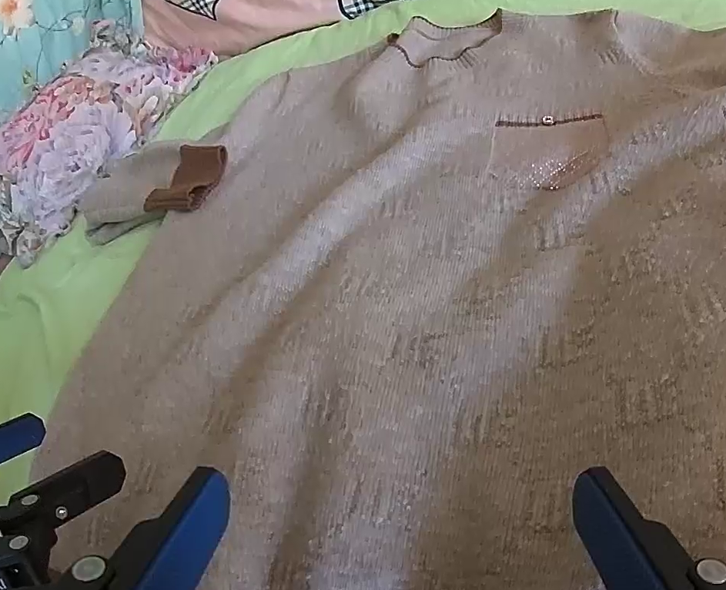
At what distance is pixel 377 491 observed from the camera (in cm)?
15.9

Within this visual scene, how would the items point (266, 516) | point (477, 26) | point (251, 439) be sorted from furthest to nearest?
1. point (477, 26)
2. point (251, 439)
3. point (266, 516)

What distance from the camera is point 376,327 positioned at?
21.4cm

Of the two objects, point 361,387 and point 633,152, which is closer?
point 361,387

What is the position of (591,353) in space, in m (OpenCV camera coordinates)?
(0.089, 0.021, 0.168)

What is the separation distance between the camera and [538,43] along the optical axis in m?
0.372

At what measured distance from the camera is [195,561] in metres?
0.084

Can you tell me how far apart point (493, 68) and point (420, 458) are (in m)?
0.345

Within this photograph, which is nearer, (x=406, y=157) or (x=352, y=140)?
(x=406, y=157)

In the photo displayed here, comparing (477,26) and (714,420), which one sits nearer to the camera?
(714,420)

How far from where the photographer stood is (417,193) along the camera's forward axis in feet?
0.950

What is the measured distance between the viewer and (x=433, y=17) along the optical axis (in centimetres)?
48.5

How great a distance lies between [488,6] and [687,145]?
346 mm

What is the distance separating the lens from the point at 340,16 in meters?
0.592

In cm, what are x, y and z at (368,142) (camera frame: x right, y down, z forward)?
(0.3, -11.8, 35.5)

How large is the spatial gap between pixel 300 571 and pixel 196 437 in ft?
0.297

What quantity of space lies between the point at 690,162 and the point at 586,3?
1.029ft

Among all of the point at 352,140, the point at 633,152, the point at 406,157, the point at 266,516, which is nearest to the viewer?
the point at 266,516

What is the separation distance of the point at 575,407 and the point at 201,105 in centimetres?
62.0

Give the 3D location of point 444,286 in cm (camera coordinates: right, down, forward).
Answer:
(4.0, -0.5, 23.0)

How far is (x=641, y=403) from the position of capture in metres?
0.138

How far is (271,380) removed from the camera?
21.0 centimetres

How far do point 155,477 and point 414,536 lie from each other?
129 millimetres
